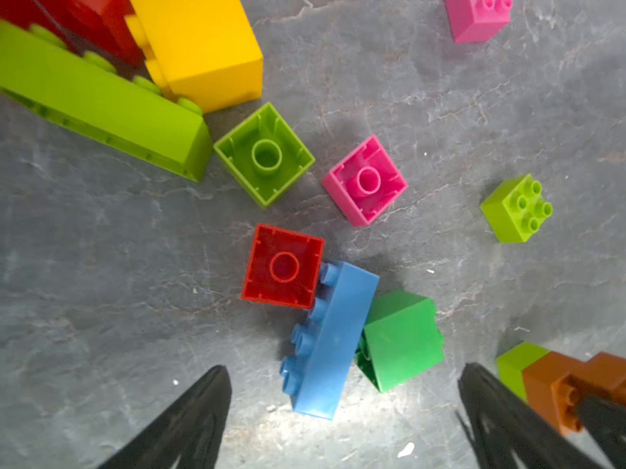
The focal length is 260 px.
[INFO] Euclidean distance the green brick located at <264, 153> to the lime brick located at <524, 354> (inches): 8
[INFO] the blue oblong lego brick located at <326, 341> camera distance (inches): 5
[INFO] closest to lens, the green brick located at <264, 153> or the pink brick located at <477, 18>: green brick
[INFO] the lime brick located at <524, 354> distance from lens (inches): 7
[INFO] distance the blue oblong lego brick located at <326, 341> to the pink brick located at <477, 18> (inches): 8
